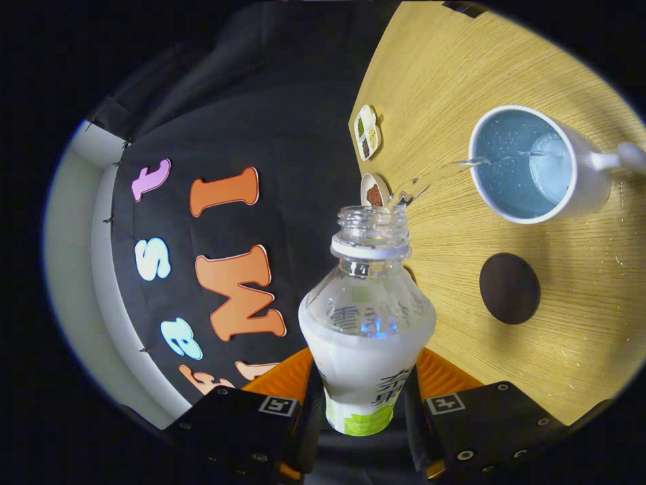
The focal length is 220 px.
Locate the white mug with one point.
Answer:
(526,166)

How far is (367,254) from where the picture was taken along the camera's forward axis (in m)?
0.082

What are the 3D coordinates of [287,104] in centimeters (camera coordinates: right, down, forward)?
(-19.1, -69.7, 78.5)

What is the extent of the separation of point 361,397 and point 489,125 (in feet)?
0.680

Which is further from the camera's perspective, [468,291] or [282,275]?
[282,275]

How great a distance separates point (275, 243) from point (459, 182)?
1.993 feet

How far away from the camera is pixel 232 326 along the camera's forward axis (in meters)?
0.731

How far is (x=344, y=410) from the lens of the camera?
4.18 inches

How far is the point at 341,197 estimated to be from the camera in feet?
2.469

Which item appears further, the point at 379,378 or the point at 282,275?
the point at 282,275

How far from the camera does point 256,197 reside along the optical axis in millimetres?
763

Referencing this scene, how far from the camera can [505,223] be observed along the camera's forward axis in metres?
0.199

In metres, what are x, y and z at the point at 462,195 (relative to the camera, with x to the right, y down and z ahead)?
(0.199, -0.082, 0.268)

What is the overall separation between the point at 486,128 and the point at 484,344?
1.189 feet

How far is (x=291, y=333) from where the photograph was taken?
0.726 meters

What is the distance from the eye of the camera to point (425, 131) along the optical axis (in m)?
0.310

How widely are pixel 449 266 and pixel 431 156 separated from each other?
0.736 feet
